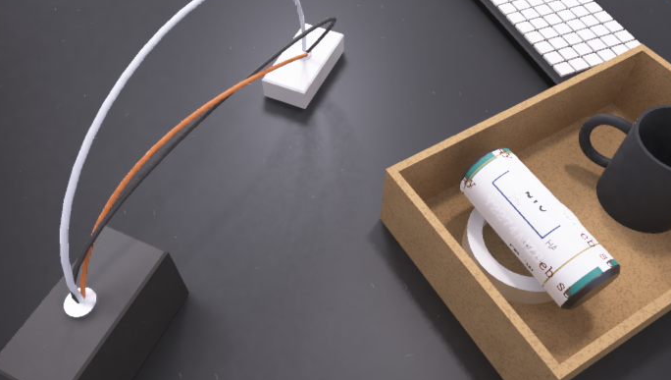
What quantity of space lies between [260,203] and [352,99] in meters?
0.165

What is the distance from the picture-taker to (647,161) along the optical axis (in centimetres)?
45.3

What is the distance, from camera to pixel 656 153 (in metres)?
0.527

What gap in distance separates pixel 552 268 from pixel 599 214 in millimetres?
139

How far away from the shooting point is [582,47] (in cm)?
63.1

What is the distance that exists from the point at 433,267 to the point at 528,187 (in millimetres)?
99

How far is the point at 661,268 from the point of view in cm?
48.5

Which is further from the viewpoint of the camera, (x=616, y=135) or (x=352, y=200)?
(x=616, y=135)

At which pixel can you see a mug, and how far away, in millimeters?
(649, 182), 461 millimeters

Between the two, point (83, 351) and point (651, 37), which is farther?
point (651, 37)

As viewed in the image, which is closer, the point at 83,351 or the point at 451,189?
the point at 83,351

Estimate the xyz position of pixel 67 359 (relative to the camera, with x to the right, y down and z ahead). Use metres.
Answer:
(-0.179, 0.113, 0.365)

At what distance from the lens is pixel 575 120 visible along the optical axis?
0.579m

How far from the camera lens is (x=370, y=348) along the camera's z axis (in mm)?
447

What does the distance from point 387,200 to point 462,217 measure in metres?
0.081

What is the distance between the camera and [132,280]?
39.9cm

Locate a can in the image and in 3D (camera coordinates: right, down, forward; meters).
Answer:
[538, 228], at (0.154, 0.029, 0.422)

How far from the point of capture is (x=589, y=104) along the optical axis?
568mm

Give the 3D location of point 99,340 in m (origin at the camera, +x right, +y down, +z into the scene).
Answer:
(-0.160, 0.102, 0.373)
